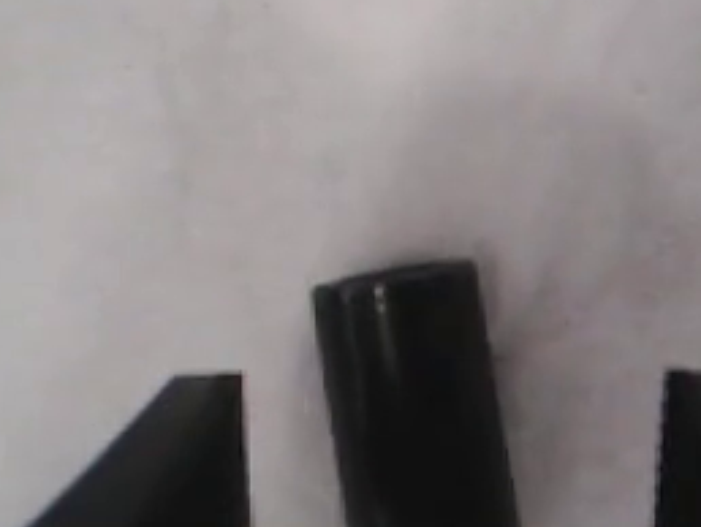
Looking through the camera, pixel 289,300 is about 0.136 m away.
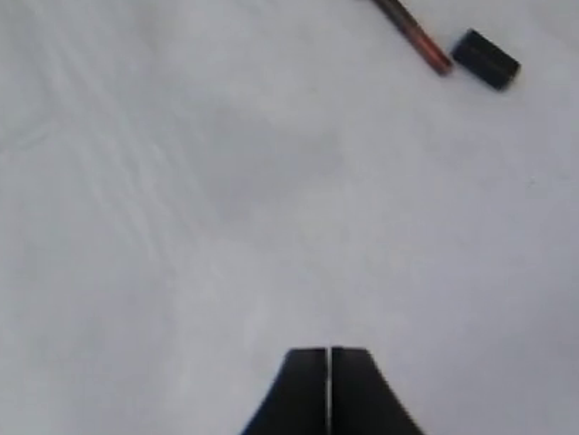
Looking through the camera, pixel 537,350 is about 0.356 m away.
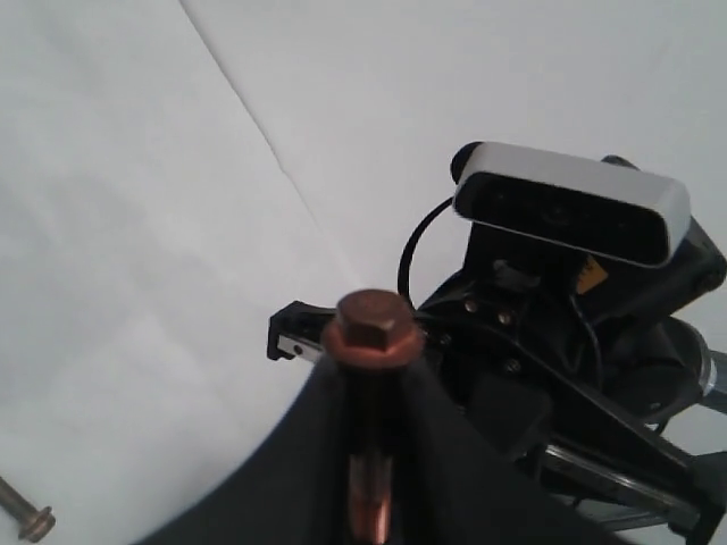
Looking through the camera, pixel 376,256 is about 0.783 m away.
